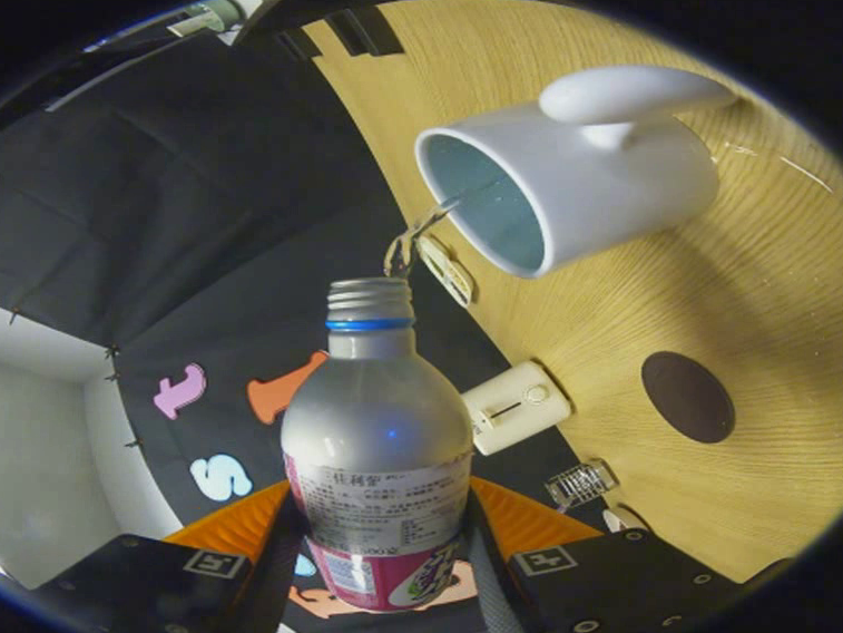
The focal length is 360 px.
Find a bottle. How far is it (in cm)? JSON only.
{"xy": [378, 432], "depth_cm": 9.7}
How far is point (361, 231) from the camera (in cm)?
100.9
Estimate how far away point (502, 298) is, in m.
0.532
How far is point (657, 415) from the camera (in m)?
0.270
